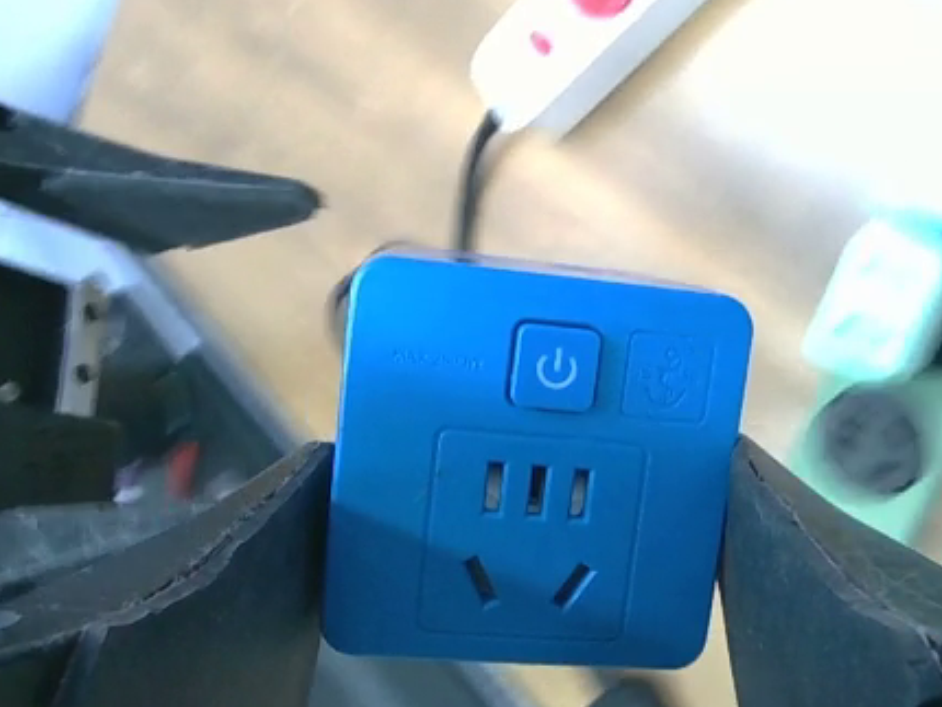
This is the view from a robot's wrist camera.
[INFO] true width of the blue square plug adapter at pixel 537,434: 6 centimeters.
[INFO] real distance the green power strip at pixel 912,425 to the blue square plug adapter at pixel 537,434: 18 centimeters.
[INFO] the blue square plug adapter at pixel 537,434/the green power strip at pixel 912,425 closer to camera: The blue square plug adapter.
